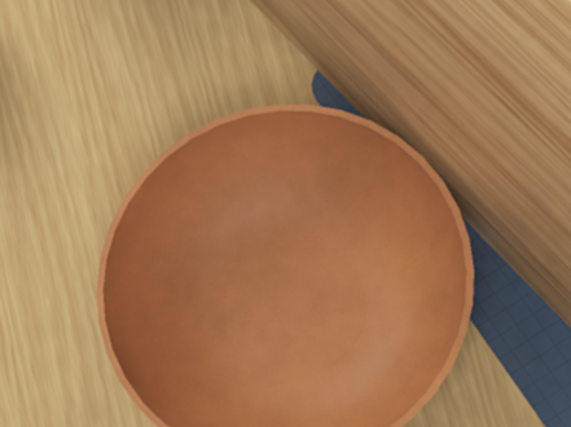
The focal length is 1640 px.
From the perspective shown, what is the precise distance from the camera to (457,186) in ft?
2.344

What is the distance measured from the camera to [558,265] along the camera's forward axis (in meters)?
0.664

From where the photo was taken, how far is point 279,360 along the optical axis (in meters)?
0.739

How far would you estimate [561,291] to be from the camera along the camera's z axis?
2.277 ft

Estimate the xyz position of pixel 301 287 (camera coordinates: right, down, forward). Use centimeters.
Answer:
(0.7, 3.4, 74.8)

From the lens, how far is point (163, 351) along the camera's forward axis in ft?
2.409

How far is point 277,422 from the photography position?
723 millimetres

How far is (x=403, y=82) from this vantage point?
0.658 metres

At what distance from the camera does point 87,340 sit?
0.761m

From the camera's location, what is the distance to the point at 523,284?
0.739 metres

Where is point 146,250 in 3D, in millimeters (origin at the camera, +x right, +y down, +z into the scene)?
(-63, 17, 742)
